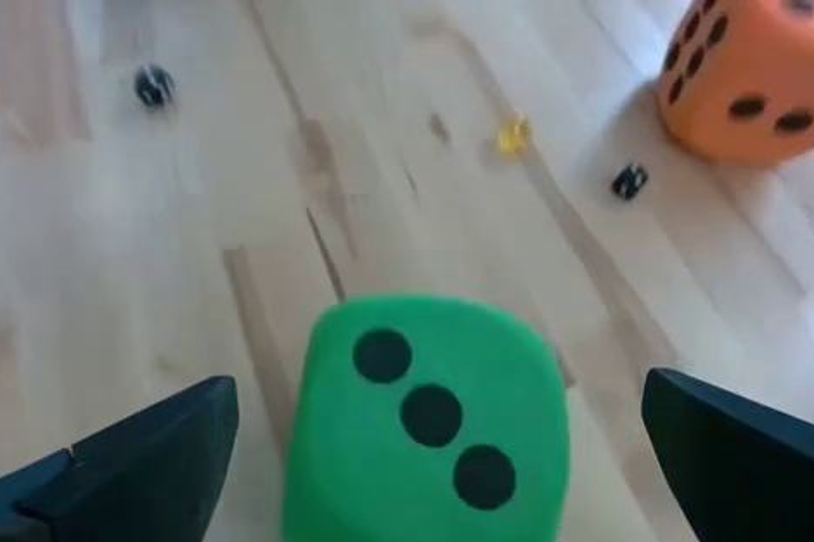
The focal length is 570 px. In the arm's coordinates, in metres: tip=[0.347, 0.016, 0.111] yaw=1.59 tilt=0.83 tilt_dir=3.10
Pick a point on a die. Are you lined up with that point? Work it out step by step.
Die: at (430, 435)
Spot straight below the gripper: (427, 457)
Error right in the picture ≈ 0.001 m
Error up in the picture ≈ 0.006 m
Picture right, in the arm's axes = (cos(yaw), sin(yaw)) = (cos(1.59), sin(1.59)) = (-0.019, 1.000)
Picture up, in the arm's axes = (-sin(yaw), cos(yaw)) = (-1.000, -0.019)
Move = error right × picture right + error up × picture up = 0.001 × (-0.019, 1.000) + 0.006 × (-1.000, -0.019) = (-0.006, 0.001) m
Goal = tip + move = (0.347, 0.016) + (-0.006, 0.001) = (0.341, 0.017) m
Length of the move = √((-0.006)² + 0.001²) = 0.006 m
Lined up (within 0.02 m)? 0.006 < 0.02, so yes
